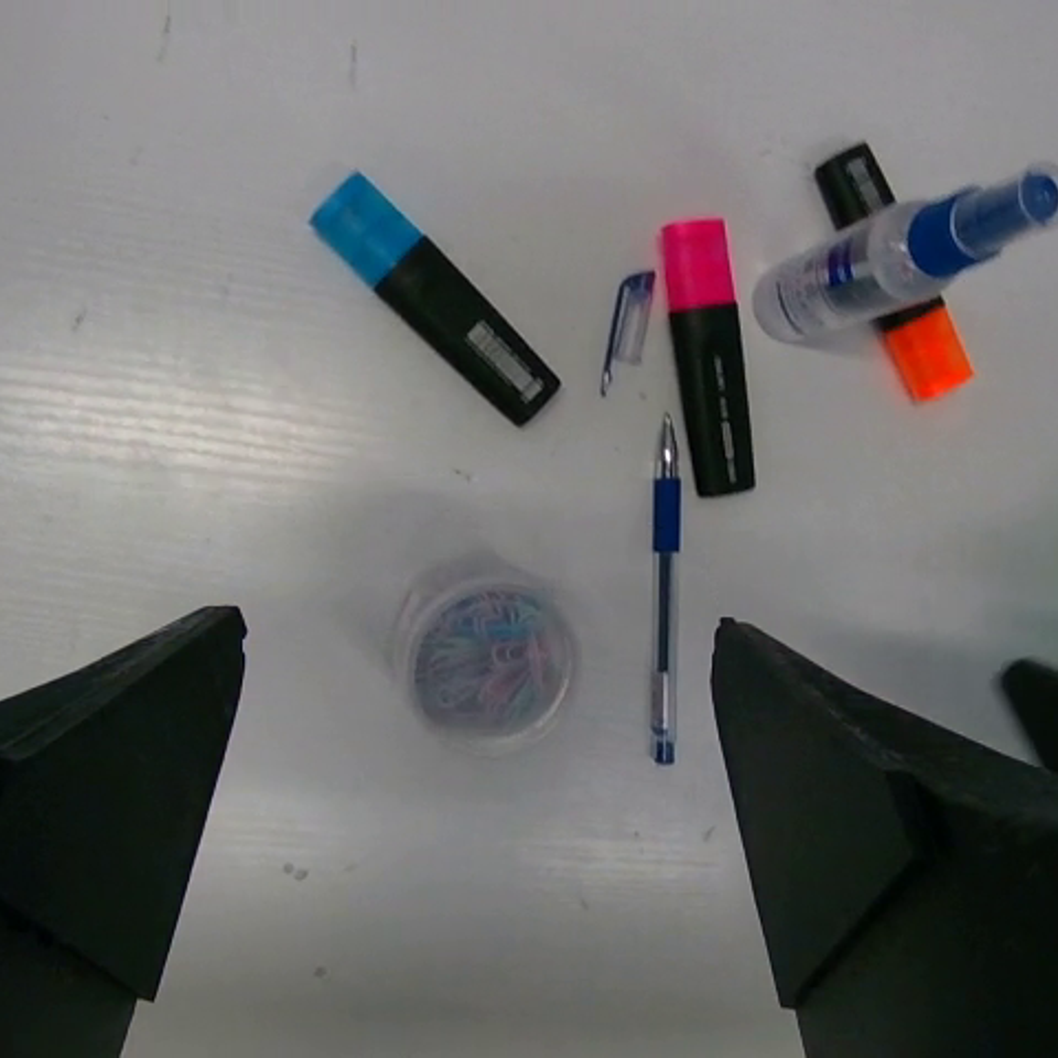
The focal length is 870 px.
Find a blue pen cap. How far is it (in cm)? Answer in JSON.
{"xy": [358, 221], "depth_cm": 29.6}
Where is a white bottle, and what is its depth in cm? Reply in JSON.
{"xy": [891, 263], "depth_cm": 26.5}
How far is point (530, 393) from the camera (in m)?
0.316
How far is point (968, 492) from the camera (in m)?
0.368
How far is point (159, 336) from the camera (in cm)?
30.1
